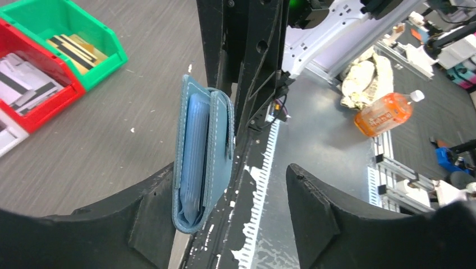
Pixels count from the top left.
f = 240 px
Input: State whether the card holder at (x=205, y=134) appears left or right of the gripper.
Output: left
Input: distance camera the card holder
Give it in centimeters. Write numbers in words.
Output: thirteen centimetres
